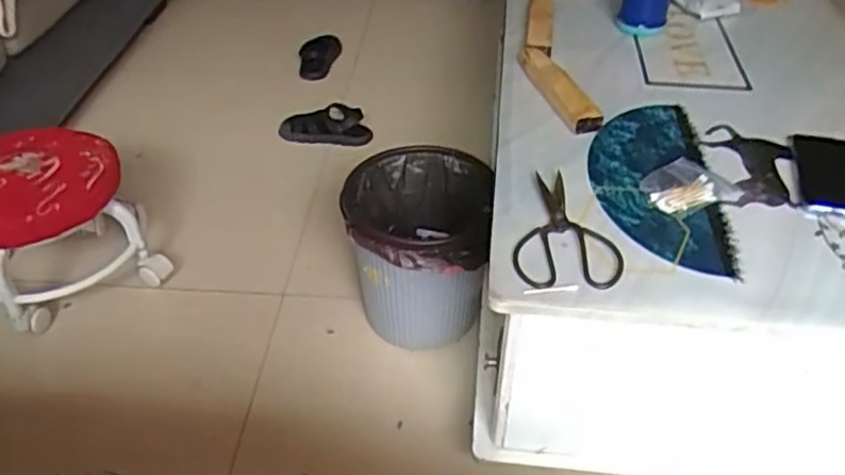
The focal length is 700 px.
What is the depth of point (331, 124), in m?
1.56
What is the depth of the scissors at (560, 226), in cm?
79.6
